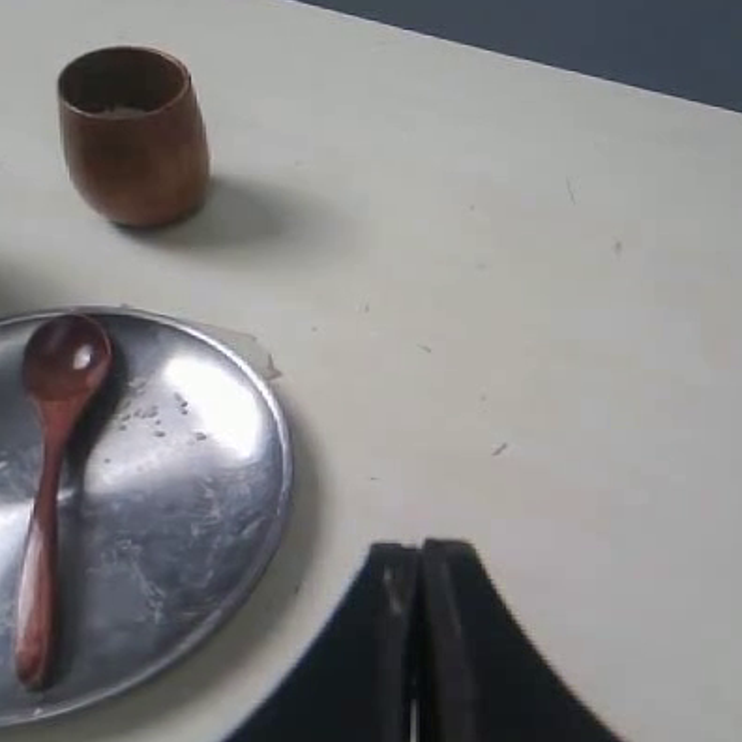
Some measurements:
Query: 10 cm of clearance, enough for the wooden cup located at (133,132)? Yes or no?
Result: Yes
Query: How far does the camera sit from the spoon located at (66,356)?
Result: 42.9 cm
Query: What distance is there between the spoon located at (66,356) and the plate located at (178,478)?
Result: 8.5 cm
